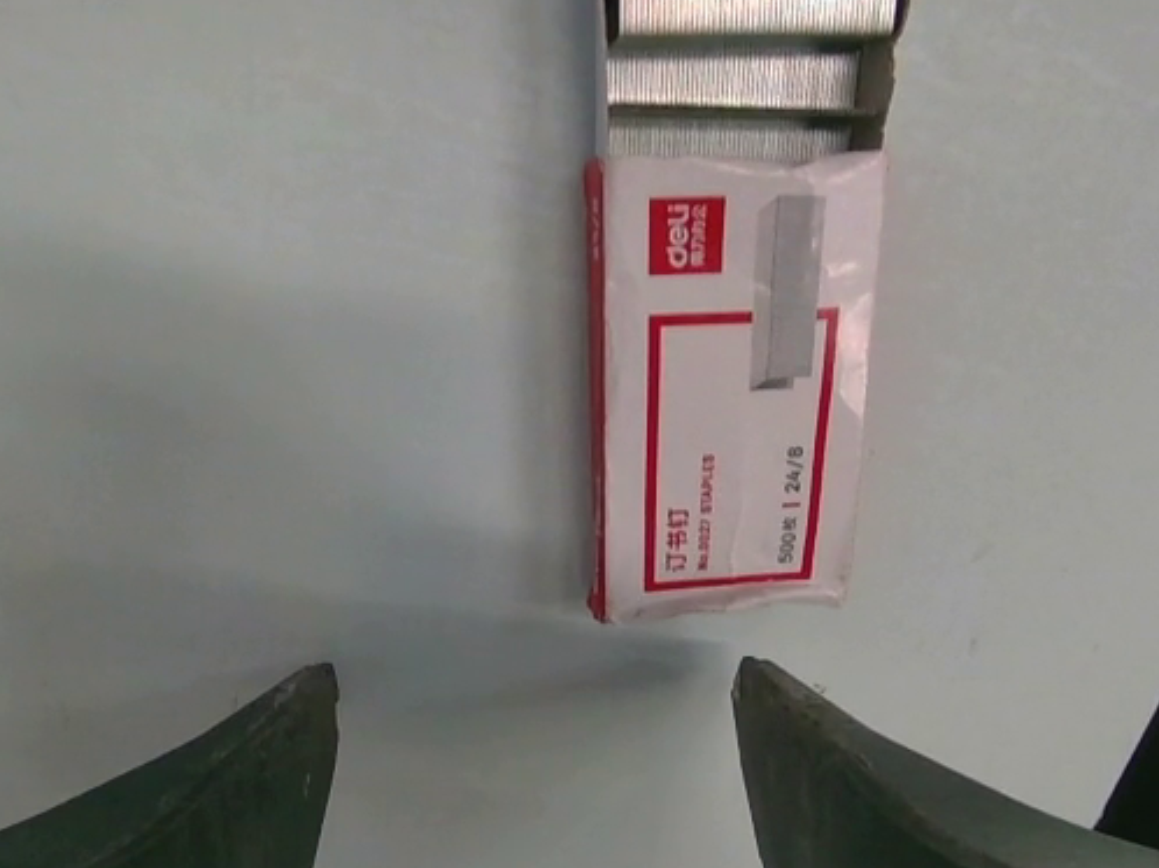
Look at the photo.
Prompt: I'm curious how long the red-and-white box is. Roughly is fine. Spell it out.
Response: Six centimetres.

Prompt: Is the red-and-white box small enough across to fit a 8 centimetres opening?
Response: Yes.

